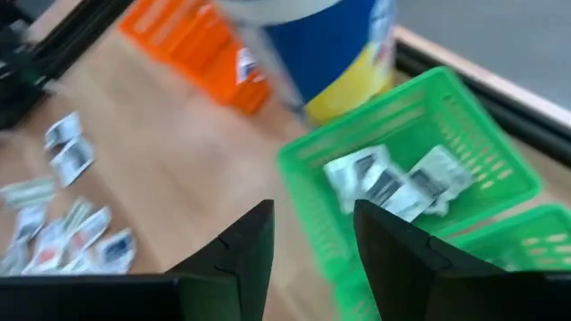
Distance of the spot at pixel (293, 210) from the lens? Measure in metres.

Roughly 0.283 metres from the viewpoint.

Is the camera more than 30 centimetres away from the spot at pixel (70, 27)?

yes

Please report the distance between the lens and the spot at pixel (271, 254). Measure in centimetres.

9.6 centimetres, roughly.

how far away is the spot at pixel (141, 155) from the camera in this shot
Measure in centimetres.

The spot at pixel (141, 155) sits about 36.4 centimetres away.

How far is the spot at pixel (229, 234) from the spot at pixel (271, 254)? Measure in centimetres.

About 2.6 centimetres, straight-line.

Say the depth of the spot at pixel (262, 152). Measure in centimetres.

About 31.3 centimetres.

